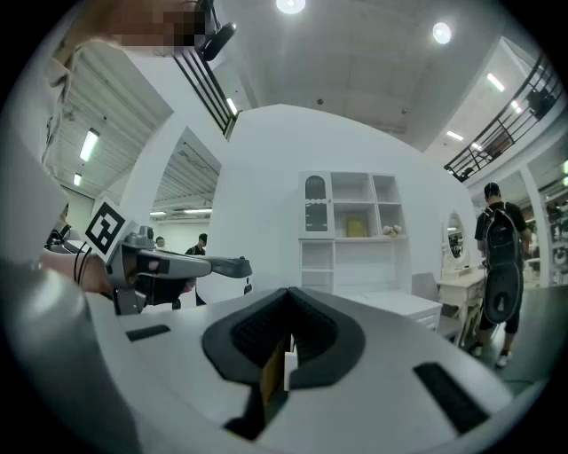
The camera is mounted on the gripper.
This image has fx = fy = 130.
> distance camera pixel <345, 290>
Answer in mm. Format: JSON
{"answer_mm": 1054}
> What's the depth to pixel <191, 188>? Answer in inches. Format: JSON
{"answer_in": 96.1}
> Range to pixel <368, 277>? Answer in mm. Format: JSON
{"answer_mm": 1031}
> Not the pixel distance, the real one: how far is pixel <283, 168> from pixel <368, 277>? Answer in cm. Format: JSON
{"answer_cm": 135.9}
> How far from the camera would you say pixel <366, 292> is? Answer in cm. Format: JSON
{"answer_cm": 100.6}
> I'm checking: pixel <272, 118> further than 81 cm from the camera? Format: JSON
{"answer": true}
